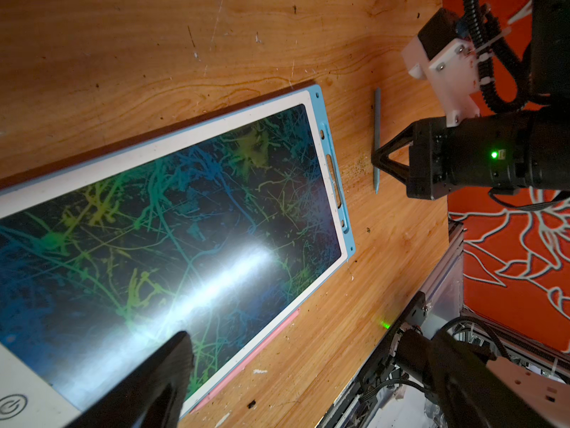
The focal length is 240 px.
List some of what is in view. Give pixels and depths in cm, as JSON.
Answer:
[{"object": "pink strip", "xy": [246, 362], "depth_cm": 23.5}]

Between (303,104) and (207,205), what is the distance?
4.68 inches

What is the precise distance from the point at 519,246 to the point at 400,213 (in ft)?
1.118

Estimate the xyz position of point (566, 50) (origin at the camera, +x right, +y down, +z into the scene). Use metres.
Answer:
(0.180, -0.098, 0.131)

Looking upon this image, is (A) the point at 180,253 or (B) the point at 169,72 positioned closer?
(B) the point at 169,72

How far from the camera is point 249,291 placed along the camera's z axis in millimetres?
221

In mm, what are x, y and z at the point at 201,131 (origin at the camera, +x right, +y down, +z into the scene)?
(-57, -54, 174)

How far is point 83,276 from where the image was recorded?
0.508 feet

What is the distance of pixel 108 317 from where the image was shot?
6.52 inches

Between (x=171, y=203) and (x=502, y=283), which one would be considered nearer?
(x=171, y=203)

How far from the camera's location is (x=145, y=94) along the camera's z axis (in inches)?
6.16

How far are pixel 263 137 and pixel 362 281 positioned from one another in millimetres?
231

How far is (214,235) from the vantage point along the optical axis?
19.3 centimetres

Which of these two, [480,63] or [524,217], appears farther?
[524,217]

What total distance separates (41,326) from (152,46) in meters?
0.162

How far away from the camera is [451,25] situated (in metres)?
0.197

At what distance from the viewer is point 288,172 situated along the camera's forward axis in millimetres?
221

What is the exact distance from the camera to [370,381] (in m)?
0.378
